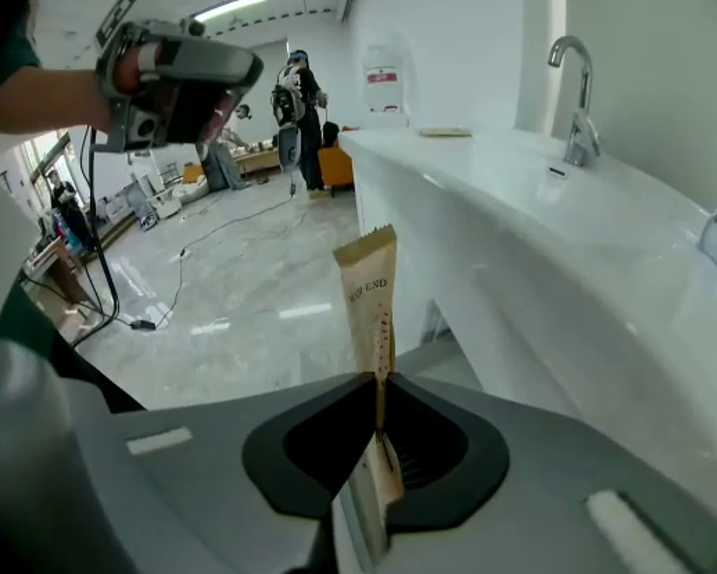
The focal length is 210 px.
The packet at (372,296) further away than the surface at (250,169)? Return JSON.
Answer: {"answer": false}
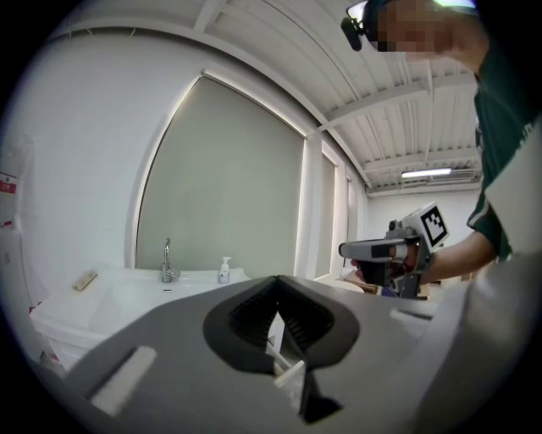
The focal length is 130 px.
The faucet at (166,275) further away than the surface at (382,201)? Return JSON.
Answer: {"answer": false}
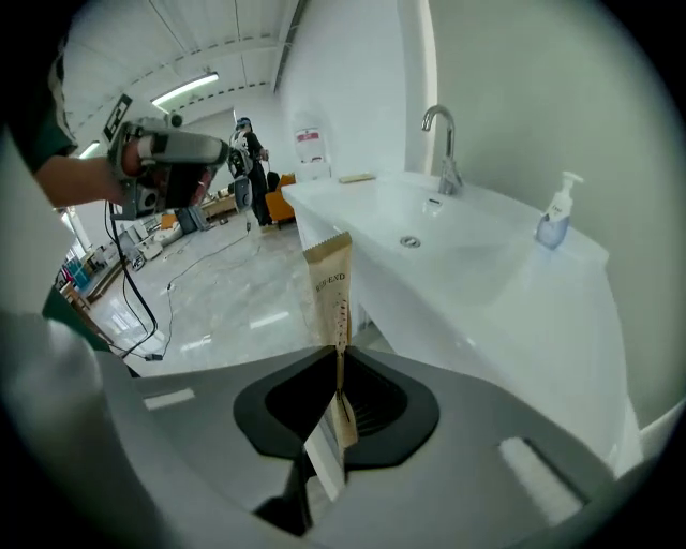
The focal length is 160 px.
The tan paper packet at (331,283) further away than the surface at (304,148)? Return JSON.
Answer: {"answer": false}
